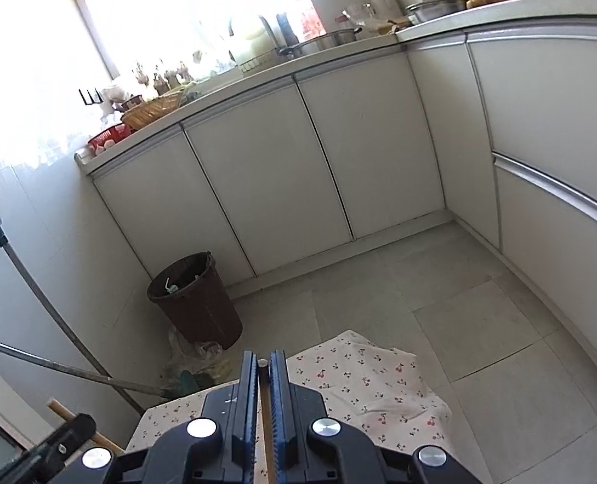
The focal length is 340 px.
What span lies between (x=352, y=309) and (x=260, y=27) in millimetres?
1214

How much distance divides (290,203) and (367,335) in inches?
20.71

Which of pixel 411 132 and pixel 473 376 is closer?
pixel 473 376

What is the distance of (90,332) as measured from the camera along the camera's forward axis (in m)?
0.804

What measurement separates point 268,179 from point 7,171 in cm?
83.9

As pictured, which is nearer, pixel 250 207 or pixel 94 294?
pixel 94 294

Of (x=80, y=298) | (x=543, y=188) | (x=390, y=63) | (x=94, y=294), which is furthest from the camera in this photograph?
(x=390, y=63)

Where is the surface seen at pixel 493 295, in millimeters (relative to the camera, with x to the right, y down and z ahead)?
(599, 146, 898)

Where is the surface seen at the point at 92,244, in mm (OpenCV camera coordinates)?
(-672, -7, 963)

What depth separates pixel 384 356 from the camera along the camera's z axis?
573 mm

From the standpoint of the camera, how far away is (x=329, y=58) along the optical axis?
3.227 feet

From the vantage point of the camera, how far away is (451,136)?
3.204 feet

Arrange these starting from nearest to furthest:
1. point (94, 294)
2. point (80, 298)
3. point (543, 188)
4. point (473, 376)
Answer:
1. point (543, 188)
2. point (473, 376)
3. point (80, 298)
4. point (94, 294)

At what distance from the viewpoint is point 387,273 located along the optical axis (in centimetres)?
118.5

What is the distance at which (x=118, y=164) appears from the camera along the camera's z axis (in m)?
1.059

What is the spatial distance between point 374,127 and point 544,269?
0.707 metres

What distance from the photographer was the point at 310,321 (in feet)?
3.661

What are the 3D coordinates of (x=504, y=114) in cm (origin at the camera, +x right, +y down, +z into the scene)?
(48.9, -31.2, 65.2)

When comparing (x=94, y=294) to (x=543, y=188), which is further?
(x=94, y=294)

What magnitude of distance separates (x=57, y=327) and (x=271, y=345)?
26.26 inches

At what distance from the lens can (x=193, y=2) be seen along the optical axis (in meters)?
1.330

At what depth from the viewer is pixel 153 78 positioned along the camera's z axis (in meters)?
1.442

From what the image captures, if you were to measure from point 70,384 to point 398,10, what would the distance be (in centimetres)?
185.4
